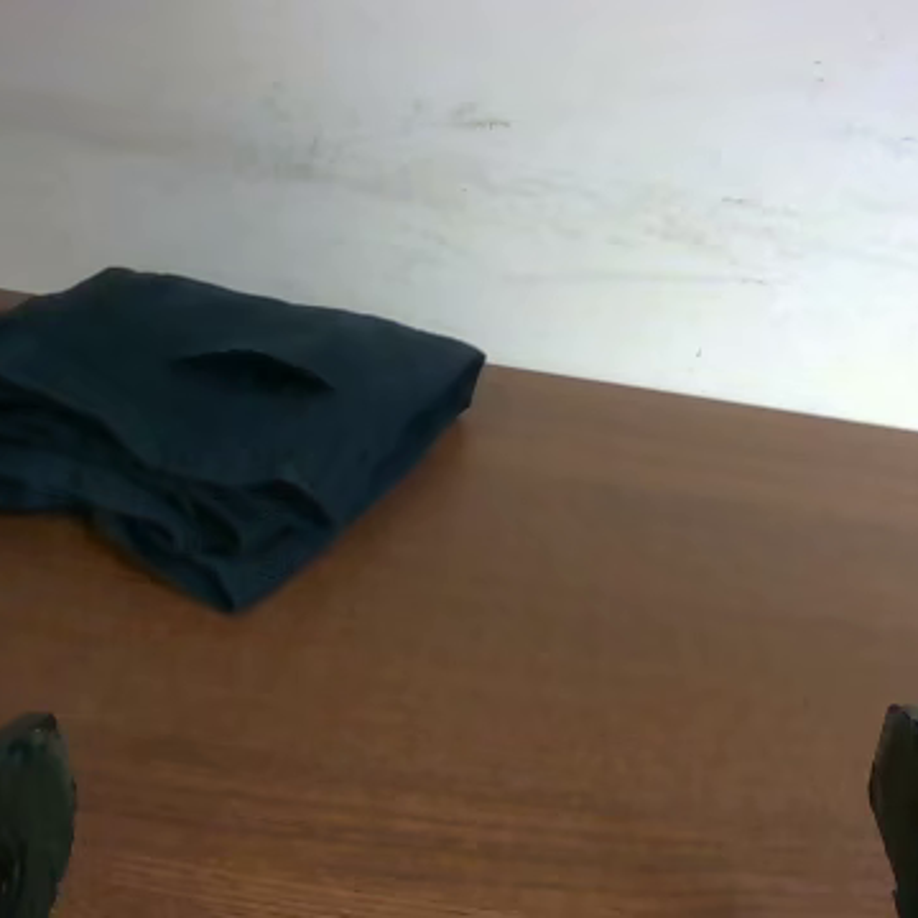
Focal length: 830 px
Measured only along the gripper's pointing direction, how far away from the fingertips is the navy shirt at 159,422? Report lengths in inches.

roughly 12.1 in

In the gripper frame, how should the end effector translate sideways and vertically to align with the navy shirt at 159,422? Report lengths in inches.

left: 6.3 in and down: 3.6 in

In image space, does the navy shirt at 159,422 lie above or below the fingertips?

above

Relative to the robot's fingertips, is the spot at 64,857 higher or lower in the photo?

lower

